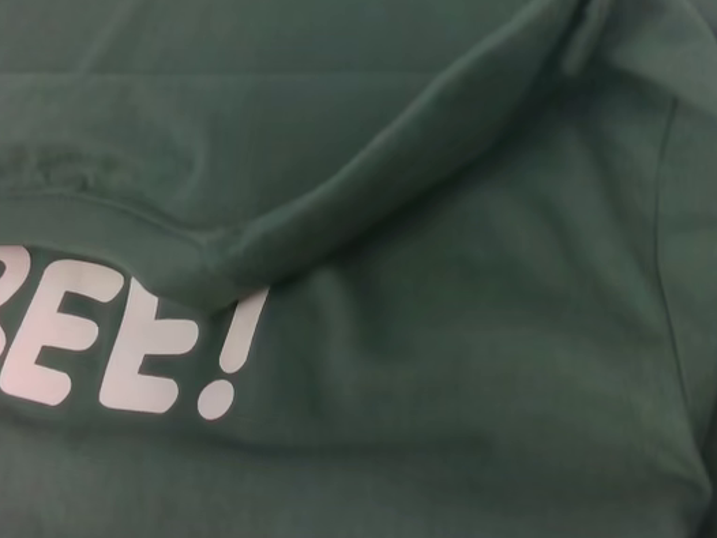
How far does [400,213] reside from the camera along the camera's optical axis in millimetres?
276

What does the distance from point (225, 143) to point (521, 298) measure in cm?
13.5

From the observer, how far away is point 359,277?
272mm

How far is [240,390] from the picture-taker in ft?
0.88

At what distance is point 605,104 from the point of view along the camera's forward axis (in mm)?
269

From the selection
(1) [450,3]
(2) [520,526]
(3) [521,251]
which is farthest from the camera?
(1) [450,3]

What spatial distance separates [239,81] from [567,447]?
0.20 m

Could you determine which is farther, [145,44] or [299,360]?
[145,44]

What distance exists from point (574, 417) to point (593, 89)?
0.363ft

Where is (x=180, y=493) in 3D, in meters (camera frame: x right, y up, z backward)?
(-0.055, -0.070, -0.258)

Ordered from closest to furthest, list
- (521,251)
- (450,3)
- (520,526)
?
(520,526) → (521,251) → (450,3)

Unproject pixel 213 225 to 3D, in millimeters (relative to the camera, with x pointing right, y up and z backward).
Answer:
(-53, 16, -302)

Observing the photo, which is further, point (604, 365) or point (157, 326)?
point (157, 326)

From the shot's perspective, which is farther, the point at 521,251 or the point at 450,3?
the point at 450,3

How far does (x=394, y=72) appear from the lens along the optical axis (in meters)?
0.31

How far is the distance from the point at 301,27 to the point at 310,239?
107 millimetres

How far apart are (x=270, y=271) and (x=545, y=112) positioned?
0.11 metres

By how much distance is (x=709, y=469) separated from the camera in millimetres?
213

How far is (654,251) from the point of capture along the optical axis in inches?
9.53

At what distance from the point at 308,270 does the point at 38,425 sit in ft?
0.35

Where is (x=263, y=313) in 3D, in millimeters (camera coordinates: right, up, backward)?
(-32, -15, -278)

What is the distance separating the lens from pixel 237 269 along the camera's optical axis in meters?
0.29

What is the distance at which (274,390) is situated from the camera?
26.3 cm
